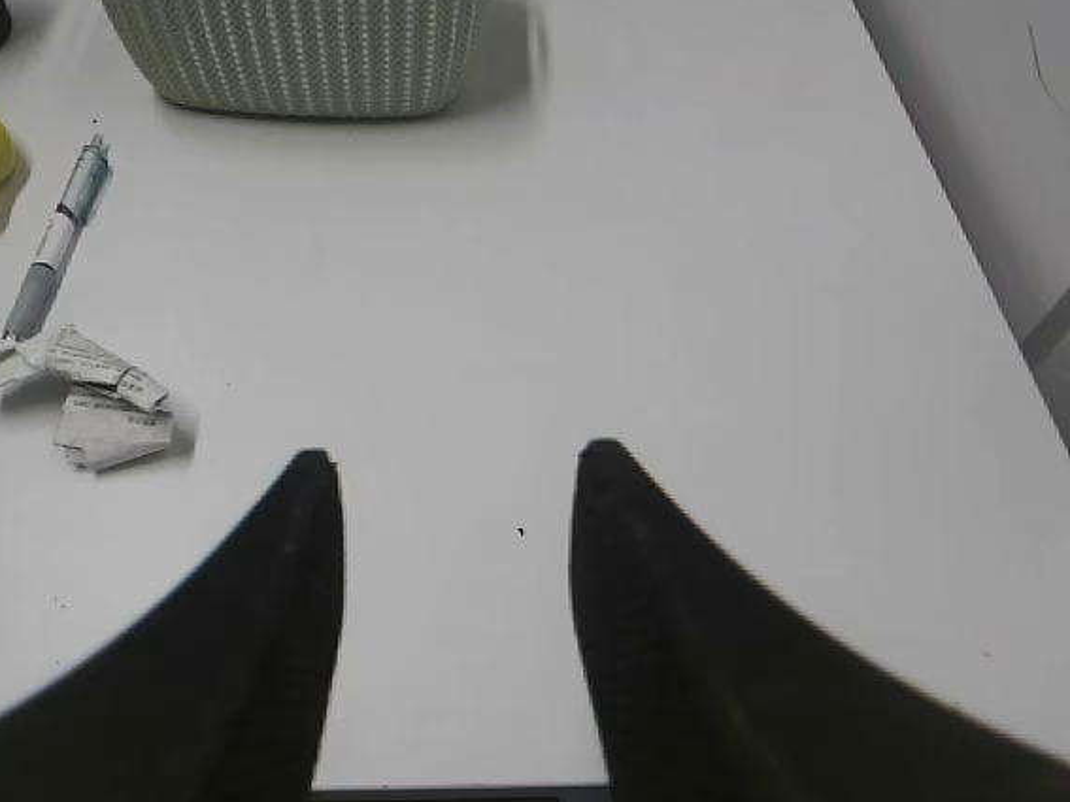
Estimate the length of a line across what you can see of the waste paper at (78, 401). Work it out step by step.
Real size: about 3.8 cm
Opposite edges: (54, 434), (113, 355)
Apparent size = sqrt((113 - 54)^2 + (434 - 355)^2) = 99 px
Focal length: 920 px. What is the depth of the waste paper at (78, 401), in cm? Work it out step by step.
Depth = focal length * real size / apparent size = 920 * 3.8 / 99 = 35.3 cm
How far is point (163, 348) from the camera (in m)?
0.407
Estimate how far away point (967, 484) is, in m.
0.375
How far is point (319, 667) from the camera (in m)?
0.102
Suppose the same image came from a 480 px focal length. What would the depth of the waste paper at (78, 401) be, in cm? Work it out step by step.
Depth = focal length * real size / apparent size = 480 * 3.8 / 99 = 18.4 cm
